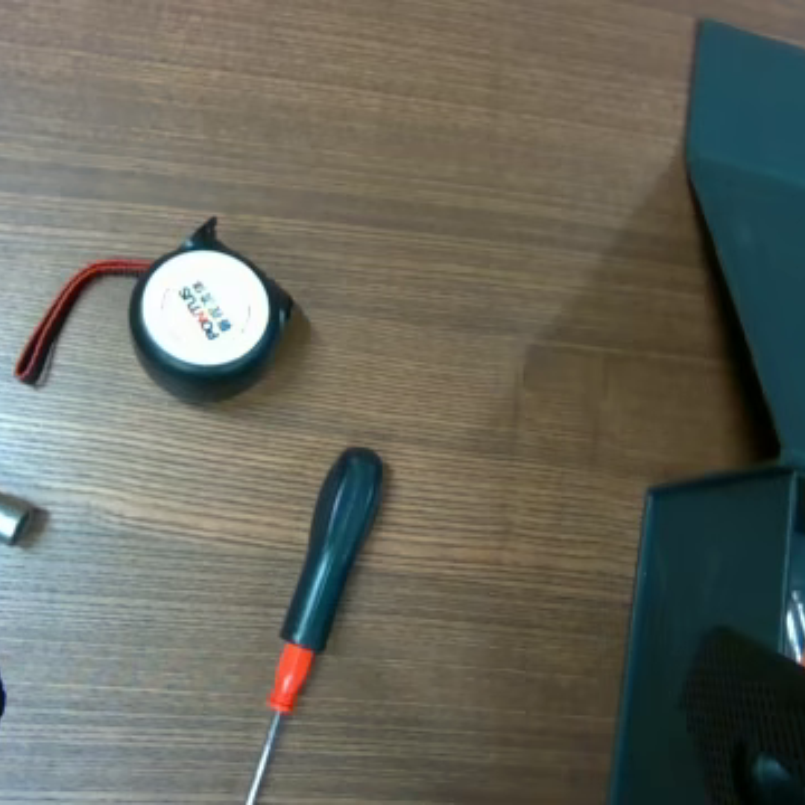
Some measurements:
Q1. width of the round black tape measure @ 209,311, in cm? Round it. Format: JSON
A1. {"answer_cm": 5}

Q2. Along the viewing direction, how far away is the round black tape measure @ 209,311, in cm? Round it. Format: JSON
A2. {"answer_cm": 26}

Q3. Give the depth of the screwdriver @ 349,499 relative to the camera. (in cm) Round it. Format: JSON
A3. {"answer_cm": 27}

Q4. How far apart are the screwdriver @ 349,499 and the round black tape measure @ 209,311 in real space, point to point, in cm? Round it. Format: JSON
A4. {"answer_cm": 8}

